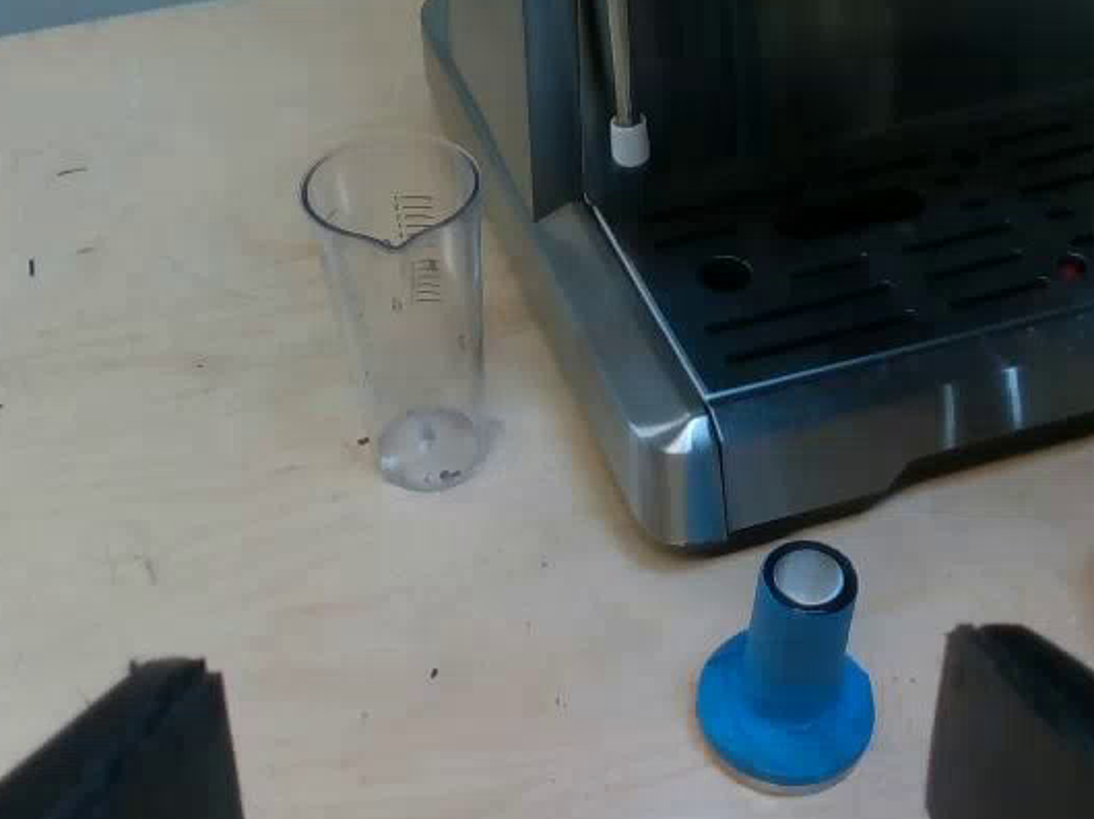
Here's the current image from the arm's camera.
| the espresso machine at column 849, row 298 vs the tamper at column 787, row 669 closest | The tamper. |
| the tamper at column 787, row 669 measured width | 1.8 inches. |
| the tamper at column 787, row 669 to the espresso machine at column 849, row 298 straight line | 5.4 inches. |
